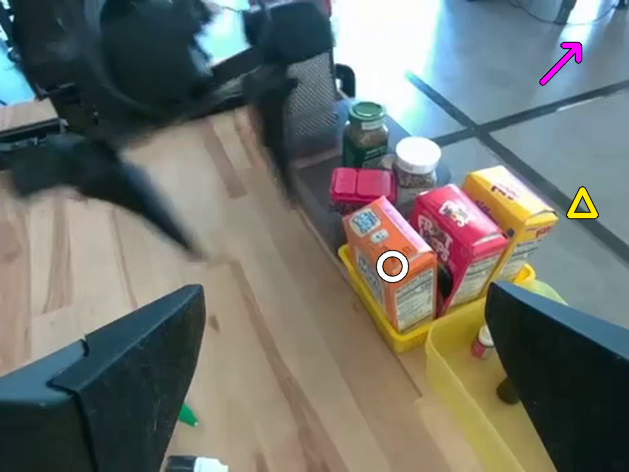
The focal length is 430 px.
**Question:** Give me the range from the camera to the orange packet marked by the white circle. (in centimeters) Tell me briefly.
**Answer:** It's 30.5 cm away.

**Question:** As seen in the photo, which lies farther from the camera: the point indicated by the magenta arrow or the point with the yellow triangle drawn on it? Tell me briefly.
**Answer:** That would be the point indicated by the magenta arrow.

